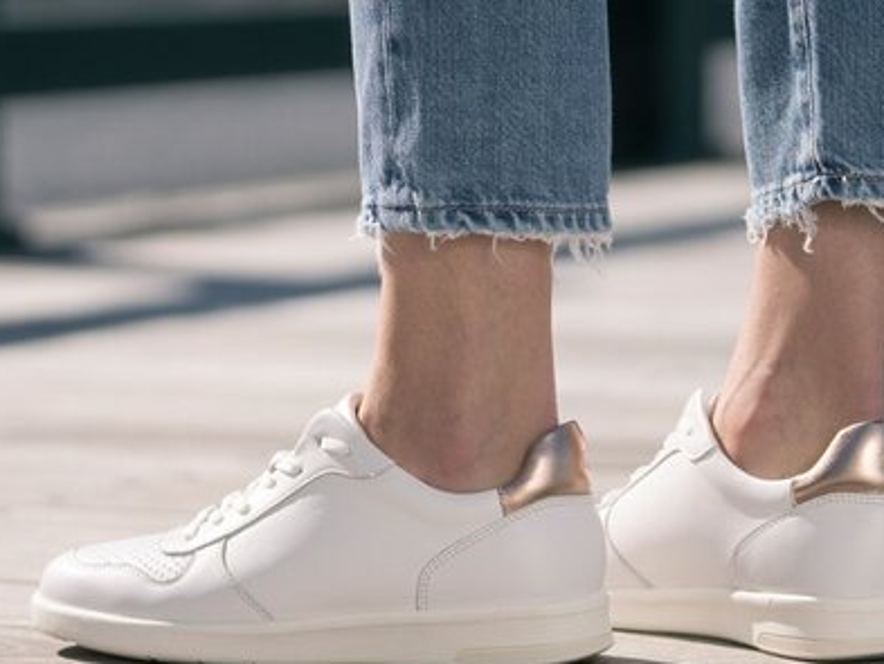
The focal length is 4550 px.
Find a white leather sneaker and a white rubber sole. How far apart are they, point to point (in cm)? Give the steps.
White leather sneaker: pixel (354, 568), depth ~ 212.5 cm
White rubber sole: pixel (352, 640), depth ~ 213.0 cm
Gap across the image ~ 3.4 cm
Depth gap = 213.0 - 212.5 = 0.5 cm
Total distance = sqrt(gap across the image**2 + depth gap**2) = sqrt(3.4**2 + 0.5**2) = 3.4 cm
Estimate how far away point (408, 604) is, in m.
2.120
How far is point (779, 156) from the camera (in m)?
2.141
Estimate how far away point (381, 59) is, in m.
2.070
